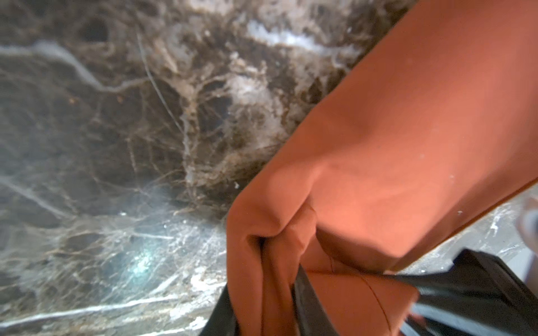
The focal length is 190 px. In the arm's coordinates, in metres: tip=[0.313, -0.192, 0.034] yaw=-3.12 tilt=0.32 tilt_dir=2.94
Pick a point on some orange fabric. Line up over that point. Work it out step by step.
Orange fabric: at (415, 146)
Where the gripper would land: (254, 236)
Offset right in the image ~ 0.075 m
Offset up in the image ~ 0.054 m
Image right, in the arm's axes = (cos(yaw), sin(yaw)) = (cos(-3.12), sin(-3.12)) = (-1.000, -0.022)
Image up, in the arm's axes = (-sin(yaw), cos(yaw)) = (0.022, -1.000)
Move = offset right * image right + offset up * image up = 0.075 * (-1.000, -0.022) + 0.054 * (0.022, -1.000) = (-0.074, -0.056) m
Target = tip + move = (0.313, -0.192) + (-0.074, -0.056) = (0.239, -0.248) m
Length of the move = sqrt((-0.074)**2 + (-0.056)**2) = 0.093 m
Already lined up (within 0.02 m)? 0.093 >= 0.02, so no
